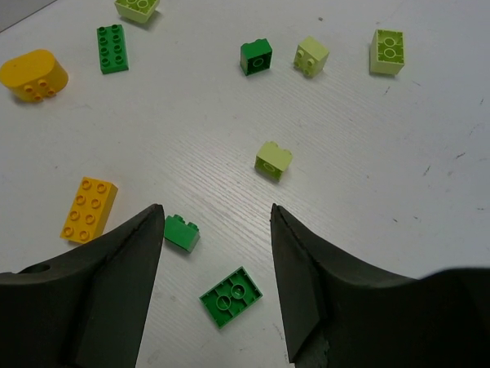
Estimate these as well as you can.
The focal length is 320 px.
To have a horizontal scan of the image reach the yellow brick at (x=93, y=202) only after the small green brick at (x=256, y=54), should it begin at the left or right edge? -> right
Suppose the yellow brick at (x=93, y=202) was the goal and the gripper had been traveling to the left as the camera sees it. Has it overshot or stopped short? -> stopped short
